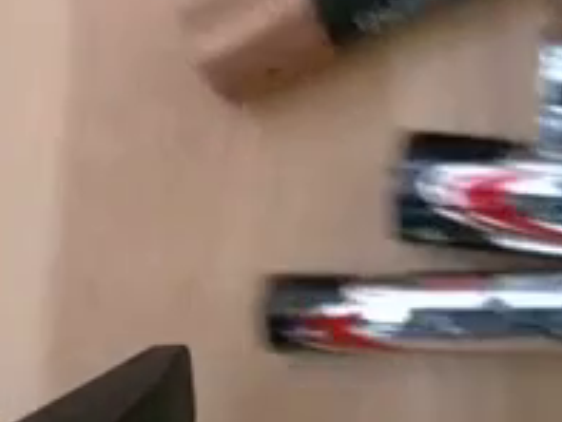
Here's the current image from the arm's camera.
Query: From this vantage point, how far off is the spot at 343,149 (millimetres)? Format: JSON
Result: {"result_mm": 123}
Query: How distant is the spot at 206,166 from the spot at 101,104 (millimetres)? Format: JSON
Result: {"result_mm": 19}
Query: Tell me: the spot at 412,215 or the spot at 101,104, which is nearer the camera? Format: JSON
Result: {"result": "spot at 412,215"}
